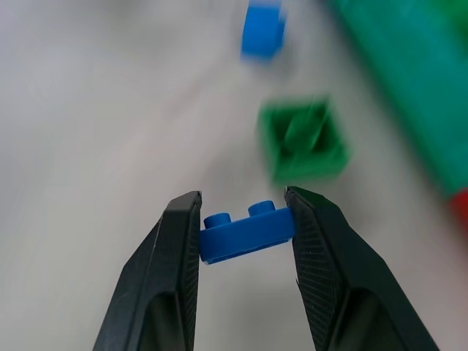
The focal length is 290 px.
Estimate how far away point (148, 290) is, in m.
0.059
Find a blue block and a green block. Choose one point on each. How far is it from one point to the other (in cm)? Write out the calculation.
Blue block: pixel (264, 27), depth ≈ 16.5 cm
Green block: pixel (303, 142), depth ≈ 14.3 cm
Gap in the image plane ≈ 7.1 cm
Depth gap = 16.5 − 14.3 = 2.2 cm
Total distance = √(gap in the image plane² + depth gap²) = √(7.1² + 2.2²) = 7.4 cm
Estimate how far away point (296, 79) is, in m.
0.175
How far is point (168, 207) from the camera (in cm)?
8.2
